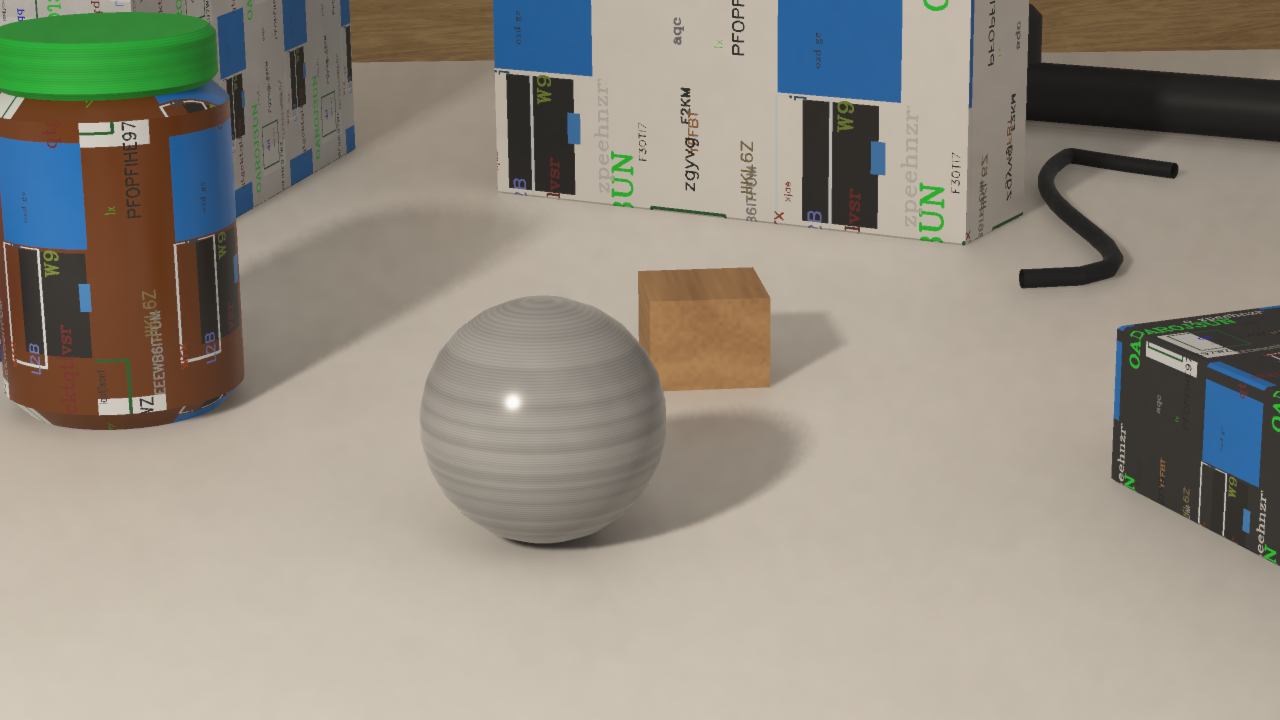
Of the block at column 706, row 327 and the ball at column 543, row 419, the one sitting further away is the block.
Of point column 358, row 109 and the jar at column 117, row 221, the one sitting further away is point column 358, row 109.
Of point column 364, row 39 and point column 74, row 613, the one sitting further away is point column 364, row 39.
